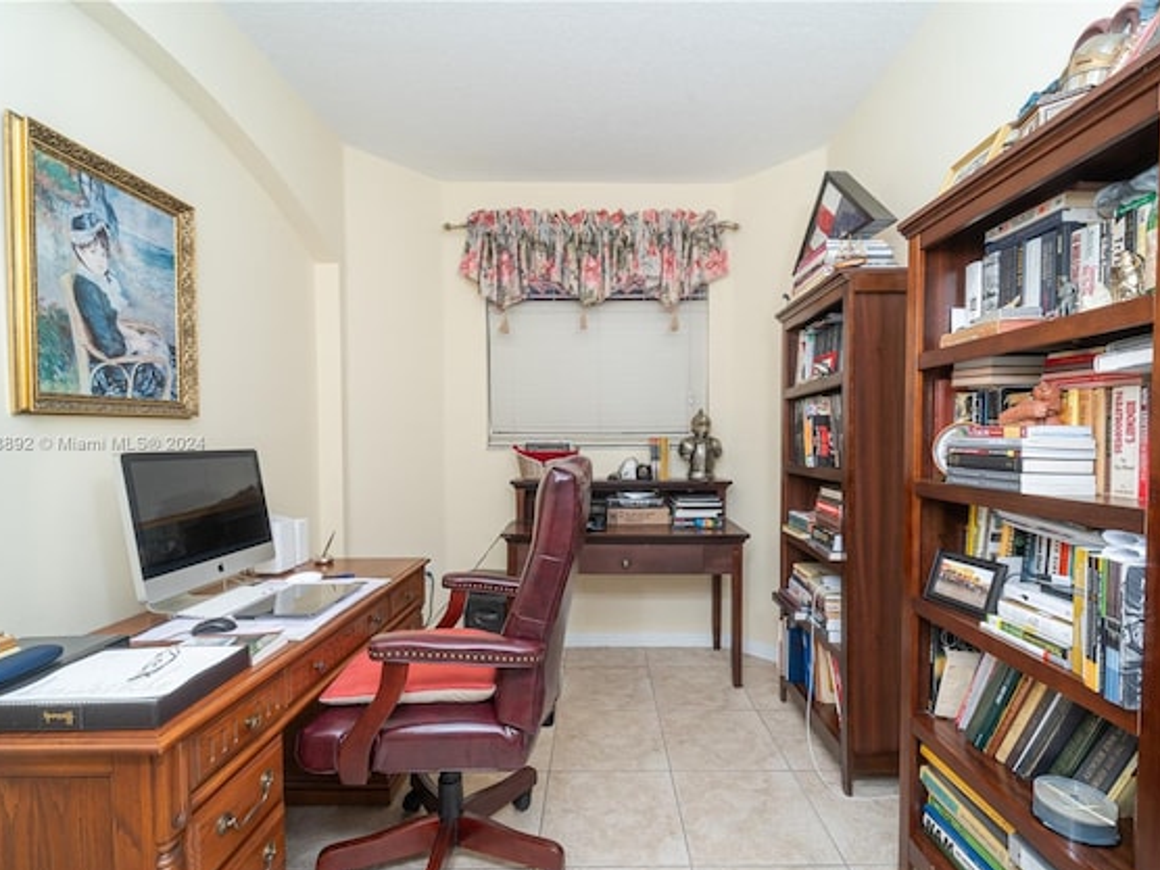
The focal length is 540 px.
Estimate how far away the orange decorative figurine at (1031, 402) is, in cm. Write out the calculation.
Endpoints: (1000, 424), (1056, 384)
Real size ≈ 13.9 cm
Size in the image = √((1056 − 1000)² + (424 − 384)²) = 69 px
Distance from the camera = focal length × real size / size in the image = 540 × 13.9 / 69 = 108.8 cm
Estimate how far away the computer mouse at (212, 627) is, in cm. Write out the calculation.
Endpoints: (191, 630), (237, 623)
Real size ≈ 10.9 cm
Size in the image = √((237 − 191)² + (630 − 623)²) = 47 px
Distance from the camera = focal length × real size / size in the image = 540 × 10.9 / 47 = 125.2 cm
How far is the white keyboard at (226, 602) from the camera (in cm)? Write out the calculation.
Endpoints: (192, 618), (286, 580)
Real size ≈ 28.9 cm
Size in the image = √((286 − 192)² + (618 − 580)²) = 101 px
Distance from the camera = focal length × real size / size in the image = 540 × 28.9 / 101 = 154.5 cm
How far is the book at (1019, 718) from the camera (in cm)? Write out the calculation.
Endpoints: (1042, 683), (998, 762)
Real size ≈ 19.5 cm
Size in the image = √((1042 − 998)² + (762 − 683)²) = 90 px
Distance from the camera = focal length × real size / size in the image = 540 × 19.5 / 90 = 117.0 cm
